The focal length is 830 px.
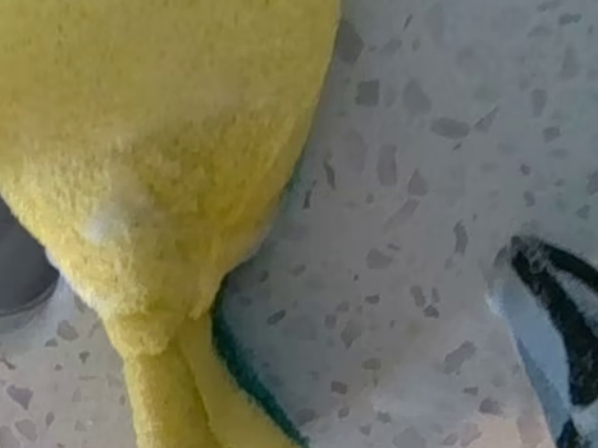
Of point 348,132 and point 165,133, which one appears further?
point 348,132

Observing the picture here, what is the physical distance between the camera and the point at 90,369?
13.9 cm

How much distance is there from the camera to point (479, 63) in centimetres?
13.3

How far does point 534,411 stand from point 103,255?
79 millimetres

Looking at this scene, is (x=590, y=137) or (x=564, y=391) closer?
(x=564, y=391)

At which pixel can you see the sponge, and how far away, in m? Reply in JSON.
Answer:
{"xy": [150, 150], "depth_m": 0.109}

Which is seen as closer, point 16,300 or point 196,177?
point 196,177

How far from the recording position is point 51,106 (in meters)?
0.108

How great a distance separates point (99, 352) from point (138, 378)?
29 mm

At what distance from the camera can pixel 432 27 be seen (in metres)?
0.132

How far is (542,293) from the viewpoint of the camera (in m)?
0.118

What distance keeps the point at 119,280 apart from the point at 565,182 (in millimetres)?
71

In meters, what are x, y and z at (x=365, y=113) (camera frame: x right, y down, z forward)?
(0.009, -0.017, 0.134)

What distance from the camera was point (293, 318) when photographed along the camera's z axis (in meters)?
0.140

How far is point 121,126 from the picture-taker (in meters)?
0.108

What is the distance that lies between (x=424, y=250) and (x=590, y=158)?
0.027 meters

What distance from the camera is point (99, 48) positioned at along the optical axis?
0.107 m

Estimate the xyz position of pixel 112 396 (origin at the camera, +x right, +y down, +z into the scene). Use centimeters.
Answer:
(-3.3, 3.0, 14.0)
